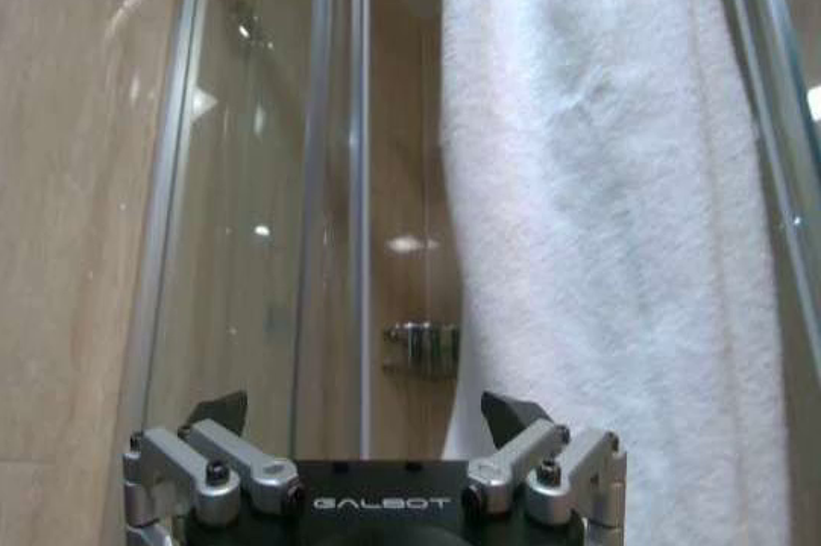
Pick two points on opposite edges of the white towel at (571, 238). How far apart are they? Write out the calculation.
Real size ≈ 25.0 cm
Edges: (459, 254), (763, 212)
Size in pixels = √((763 - 459)² + (254 - 212)²) = 307 px
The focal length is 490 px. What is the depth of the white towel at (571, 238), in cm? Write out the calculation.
Distance from the camera = focal length · real size / size in pixels = 490 · 25.0 / 307 = 39.9 cm
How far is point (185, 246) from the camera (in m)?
0.83
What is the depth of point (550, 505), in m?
0.12
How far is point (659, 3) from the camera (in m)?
0.43
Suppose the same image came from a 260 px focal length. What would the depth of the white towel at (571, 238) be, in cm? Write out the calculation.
Distance from the camera = focal length · real size / size in pixels = 260 · 25.0 / 307 = 21.2 cm
